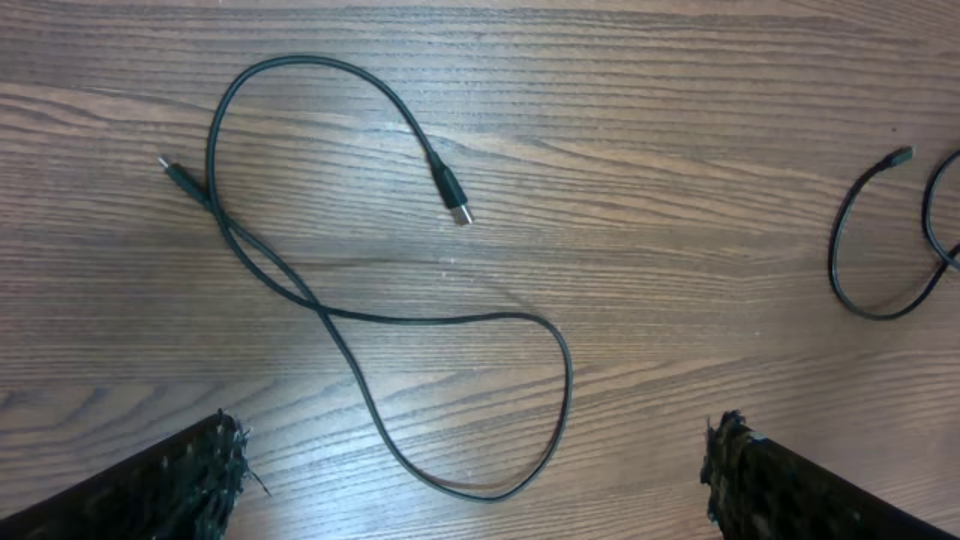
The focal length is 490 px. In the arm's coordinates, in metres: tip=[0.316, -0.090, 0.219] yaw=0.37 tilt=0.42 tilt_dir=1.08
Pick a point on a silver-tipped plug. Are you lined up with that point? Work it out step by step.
Silver-tipped plug: at (461, 212)
Spot straight below the gripper: (364, 259)
Offset right in the picture ≈ 0.062 m
Offset up in the picture ≈ 0.029 m
Picture right, in the arm's axes = (cos(yaw), sin(yaw)) = (cos(0.37), sin(0.37)) = (0.932, 0.362)
Picture up, in the arm's axes = (-sin(yaw), cos(yaw)) = (-0.362, 0.932)
Move = offset right × picture right + offset up × picture up = 0.062 × (0.932, 0.362) + 0.029 × (-0.362, 0.932) = (0.047, 0.049) m
New position = tip + move = (0.316, -0.090) + (0.047, 0.049) = (0.363, -0.041) m
Distance to move = √(0.047² + 0.049²) = 0.068 m
Lined up (within 0.02 m)? 0.068 ≥ 0.02, so no
